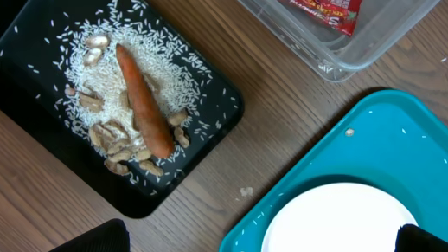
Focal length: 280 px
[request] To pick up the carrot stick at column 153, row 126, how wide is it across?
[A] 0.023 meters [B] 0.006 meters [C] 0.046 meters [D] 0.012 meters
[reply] [A] 0.023 meters
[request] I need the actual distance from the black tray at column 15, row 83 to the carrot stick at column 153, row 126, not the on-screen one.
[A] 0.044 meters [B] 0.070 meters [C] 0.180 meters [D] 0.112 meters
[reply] [C] 0.180 meters
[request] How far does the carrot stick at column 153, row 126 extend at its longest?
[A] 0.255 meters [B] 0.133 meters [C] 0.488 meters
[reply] [B] 0.133 meters
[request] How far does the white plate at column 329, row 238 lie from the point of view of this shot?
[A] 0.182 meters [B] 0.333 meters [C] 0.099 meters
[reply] [B] 0.333 meters
